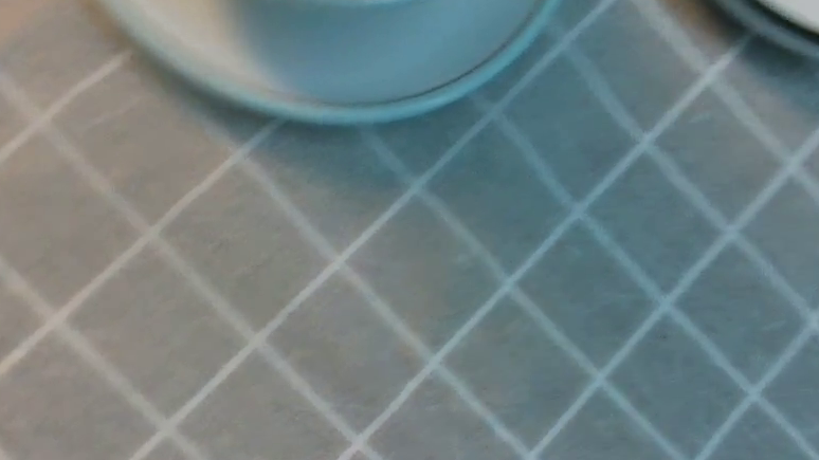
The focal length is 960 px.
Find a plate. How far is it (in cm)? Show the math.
Location: (326, 63)
Edge pixels: (128, 33), (537, 33)
Size in the image = 537 - 128 = 409 px
True size: about 13.5 cm
Distance from the camera = focal length * true size / size in the image = 960 * 13.5 / 409 = 31.7 cm
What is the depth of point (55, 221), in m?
0.307
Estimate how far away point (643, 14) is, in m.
0.369
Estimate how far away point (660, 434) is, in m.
0.352
